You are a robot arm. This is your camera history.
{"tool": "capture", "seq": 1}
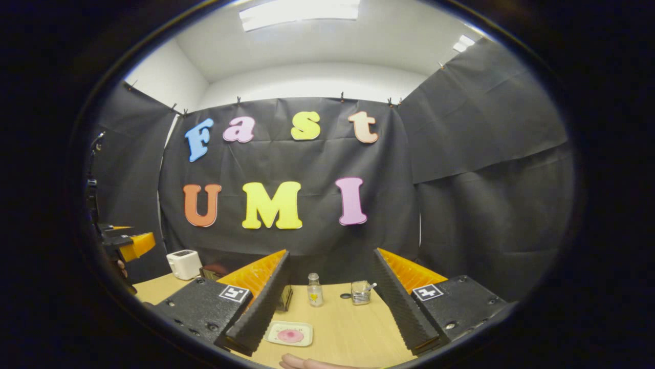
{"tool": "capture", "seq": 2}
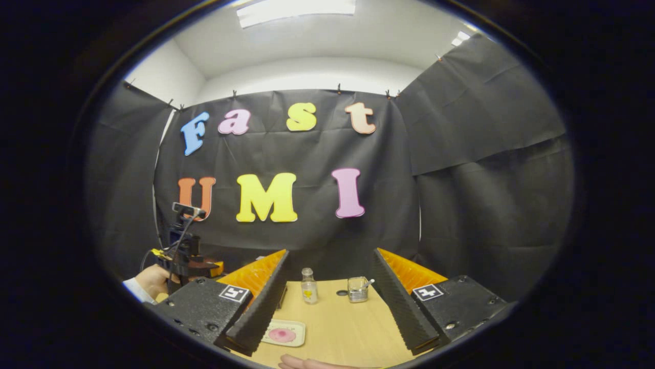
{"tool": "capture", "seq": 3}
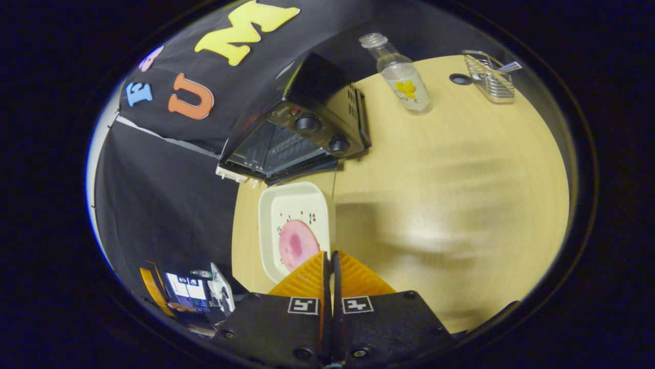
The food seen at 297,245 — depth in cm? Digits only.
17.7
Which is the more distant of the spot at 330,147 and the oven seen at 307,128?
spot at 330,147
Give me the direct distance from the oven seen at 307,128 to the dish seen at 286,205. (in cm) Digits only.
11.9
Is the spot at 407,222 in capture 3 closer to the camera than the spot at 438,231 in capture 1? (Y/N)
Y
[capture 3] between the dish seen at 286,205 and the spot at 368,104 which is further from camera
spot at 368,104
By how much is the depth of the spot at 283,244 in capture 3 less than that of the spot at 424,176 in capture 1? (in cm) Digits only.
67.2
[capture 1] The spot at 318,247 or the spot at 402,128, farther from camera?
spot at 402,128
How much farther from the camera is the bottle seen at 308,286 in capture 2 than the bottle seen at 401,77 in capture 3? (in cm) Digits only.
33.7
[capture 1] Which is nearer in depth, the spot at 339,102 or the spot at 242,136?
spot at 242,136
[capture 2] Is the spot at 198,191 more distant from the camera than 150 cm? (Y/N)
N
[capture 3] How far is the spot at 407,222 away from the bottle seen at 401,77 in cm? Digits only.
25.5
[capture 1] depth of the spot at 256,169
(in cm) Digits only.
90.0
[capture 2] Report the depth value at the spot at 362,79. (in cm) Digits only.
110.4
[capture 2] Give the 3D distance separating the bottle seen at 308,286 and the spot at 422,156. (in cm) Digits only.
95.2
